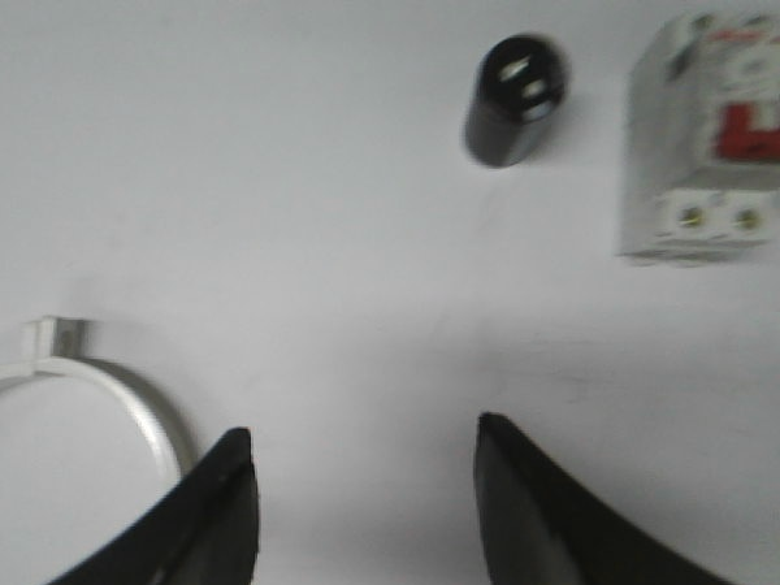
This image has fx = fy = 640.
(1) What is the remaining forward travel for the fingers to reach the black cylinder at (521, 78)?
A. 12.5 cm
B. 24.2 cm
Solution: A
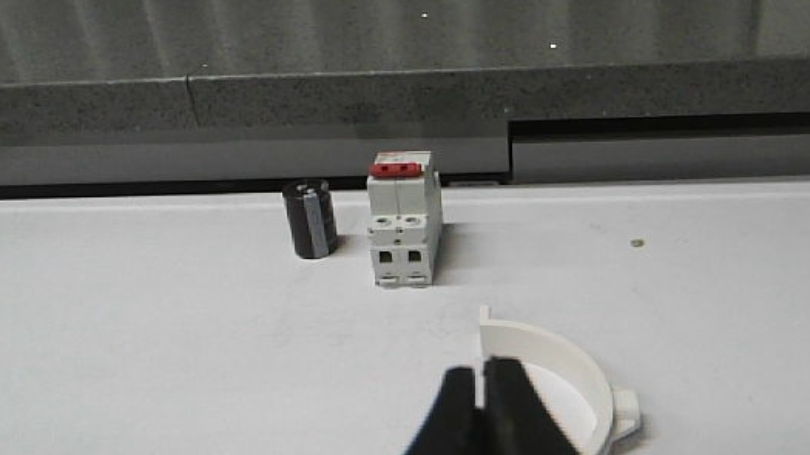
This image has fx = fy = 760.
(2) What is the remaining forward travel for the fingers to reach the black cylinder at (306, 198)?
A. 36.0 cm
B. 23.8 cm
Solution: A
